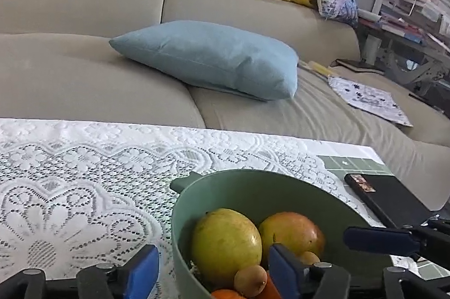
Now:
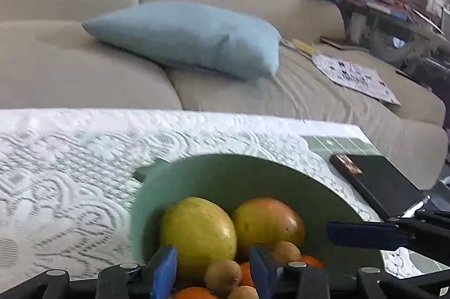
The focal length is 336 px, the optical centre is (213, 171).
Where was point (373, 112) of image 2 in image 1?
[386, 134]
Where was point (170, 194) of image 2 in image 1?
[203, 205]
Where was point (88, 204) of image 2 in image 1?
[120, 213]
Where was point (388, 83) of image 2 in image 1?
[401, 105]
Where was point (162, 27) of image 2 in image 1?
[186, 47]
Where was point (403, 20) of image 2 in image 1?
[416, 43]
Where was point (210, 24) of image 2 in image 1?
[232, 46]
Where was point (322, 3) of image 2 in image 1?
[338, 25]
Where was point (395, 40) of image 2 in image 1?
[409, 62]
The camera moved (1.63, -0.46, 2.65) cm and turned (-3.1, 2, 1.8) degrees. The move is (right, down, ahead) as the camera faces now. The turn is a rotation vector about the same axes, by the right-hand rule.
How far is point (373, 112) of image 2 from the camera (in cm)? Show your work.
Match in image 1: (386, 134)
Lens distortion: too large to triangulate
Depth ≈ 87.0 cm
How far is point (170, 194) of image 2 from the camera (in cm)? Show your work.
Match in image 1: (203, 205)
Lens distortion: small
Without the rotation = (203, 205) rotated by (3.1, -2, -1.8) degrees = (192, 187)
Parallax in x = 192 - 170 = 22 px
Pixels from centre = 192 - 213 = -21 px
Depth = (focal length × move right - pixels from centre × move ahead) / parallax = (336 × 1.63 - (-21) × 2.65) / 22 = (547.68 - (-55.65)) / 22 = 603.33 / 22 = 27.4 cm
